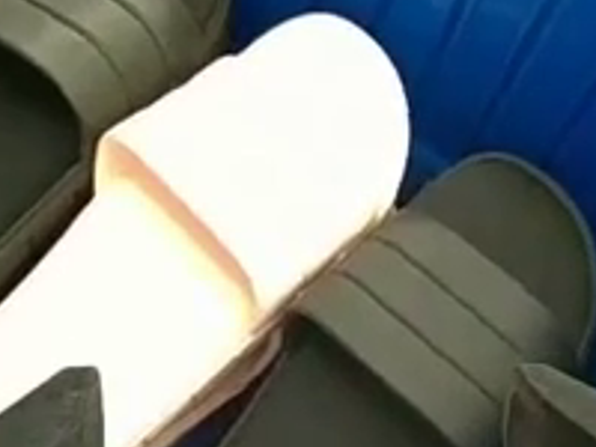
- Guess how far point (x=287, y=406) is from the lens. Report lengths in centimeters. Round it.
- ~37 cm
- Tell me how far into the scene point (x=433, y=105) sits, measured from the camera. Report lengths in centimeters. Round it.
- ~45 cm
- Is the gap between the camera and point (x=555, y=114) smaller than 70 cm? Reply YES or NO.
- YES
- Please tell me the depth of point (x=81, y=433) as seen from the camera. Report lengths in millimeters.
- ~88 mm
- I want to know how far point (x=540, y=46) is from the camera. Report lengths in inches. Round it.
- ~16 in
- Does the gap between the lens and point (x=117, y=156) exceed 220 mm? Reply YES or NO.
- YES
